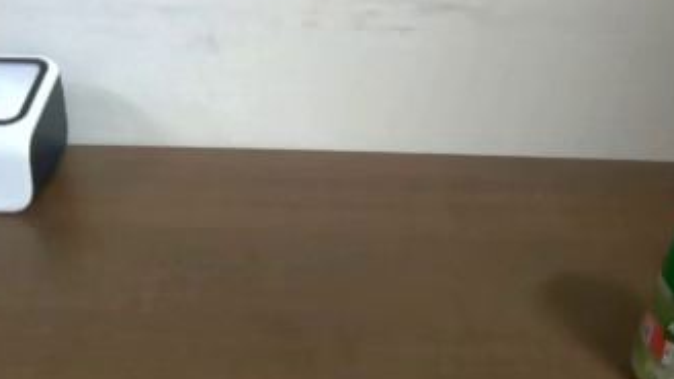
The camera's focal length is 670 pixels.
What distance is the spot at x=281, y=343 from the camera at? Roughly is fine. About 38 centimeters.
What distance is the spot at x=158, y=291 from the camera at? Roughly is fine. About 41 centimeters.
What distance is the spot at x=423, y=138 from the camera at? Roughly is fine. About 63 centimeters.
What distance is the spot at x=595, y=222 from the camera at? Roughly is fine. About 53 centimeters.
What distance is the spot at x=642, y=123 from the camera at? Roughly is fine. About 63 centimeters.
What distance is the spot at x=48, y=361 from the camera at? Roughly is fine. About 35 centimeters.
